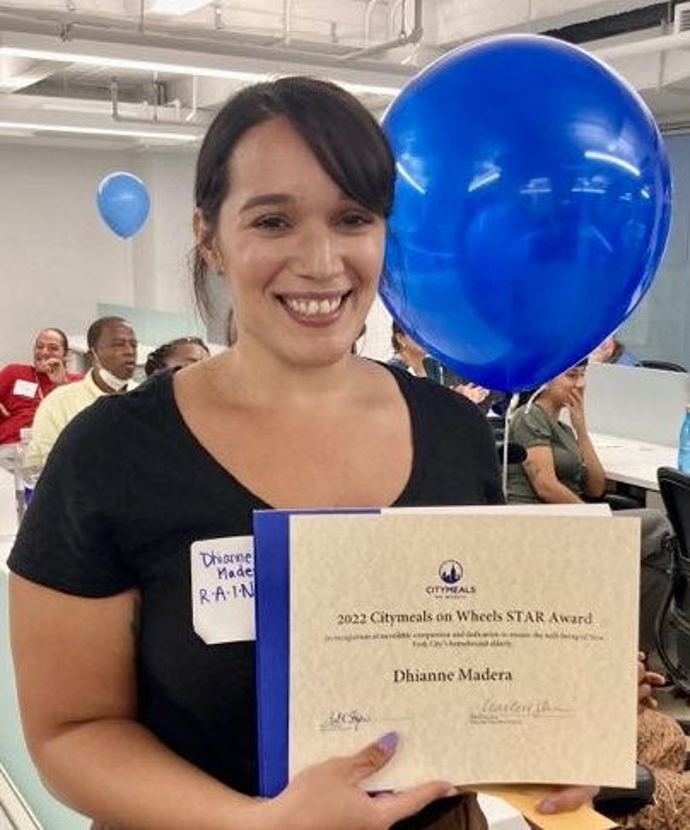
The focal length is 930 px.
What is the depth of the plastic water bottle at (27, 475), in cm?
266.4
